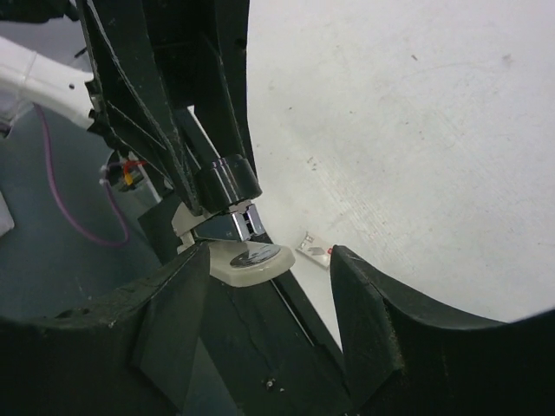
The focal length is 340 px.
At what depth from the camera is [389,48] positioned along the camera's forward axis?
21.41 inches

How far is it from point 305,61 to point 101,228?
0.451m

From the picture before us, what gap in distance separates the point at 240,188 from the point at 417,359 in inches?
4.83

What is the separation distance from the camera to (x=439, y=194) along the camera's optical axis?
47.4 centimetres

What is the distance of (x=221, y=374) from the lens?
48.3 centimetres

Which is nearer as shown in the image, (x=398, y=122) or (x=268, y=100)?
(x=398, y=122)

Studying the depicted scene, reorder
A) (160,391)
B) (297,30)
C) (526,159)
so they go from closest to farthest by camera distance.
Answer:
(160,391) → (526,159) → (297,30)

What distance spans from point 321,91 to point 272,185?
17.3cm

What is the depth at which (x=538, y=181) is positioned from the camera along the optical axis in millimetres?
449

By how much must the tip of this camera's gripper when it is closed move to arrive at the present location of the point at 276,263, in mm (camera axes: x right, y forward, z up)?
(3, 19, -9)

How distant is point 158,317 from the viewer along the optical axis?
0.268ft

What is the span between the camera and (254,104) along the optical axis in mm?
576

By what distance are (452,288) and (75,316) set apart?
471 millimetres

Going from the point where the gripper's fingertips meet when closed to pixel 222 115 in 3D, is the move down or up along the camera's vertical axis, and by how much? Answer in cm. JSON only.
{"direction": "up", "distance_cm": 6.9}

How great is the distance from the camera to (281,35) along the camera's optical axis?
59.7 centimetres

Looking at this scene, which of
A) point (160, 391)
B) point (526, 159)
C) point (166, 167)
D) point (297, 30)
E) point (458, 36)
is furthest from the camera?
point (297, 30)

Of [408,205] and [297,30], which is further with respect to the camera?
[297,30]

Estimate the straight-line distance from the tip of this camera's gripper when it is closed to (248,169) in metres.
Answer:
0.047

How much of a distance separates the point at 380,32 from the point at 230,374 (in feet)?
1.899

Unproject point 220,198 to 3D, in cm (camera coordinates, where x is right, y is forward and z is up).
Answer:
(-2.7, 16.9, 0.4)

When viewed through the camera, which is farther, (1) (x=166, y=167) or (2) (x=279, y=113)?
(2) (x=279, y=113)

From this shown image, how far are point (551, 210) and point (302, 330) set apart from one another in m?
0.364

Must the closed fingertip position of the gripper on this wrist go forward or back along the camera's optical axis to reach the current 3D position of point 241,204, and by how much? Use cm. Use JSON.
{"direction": "forward", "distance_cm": 2.4}

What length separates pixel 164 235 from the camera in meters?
0.553

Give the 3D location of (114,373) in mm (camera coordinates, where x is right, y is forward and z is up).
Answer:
(-29, 60, -30)

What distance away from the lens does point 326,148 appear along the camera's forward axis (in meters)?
0.528

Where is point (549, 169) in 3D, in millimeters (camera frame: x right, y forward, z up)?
(365, 450, 50)
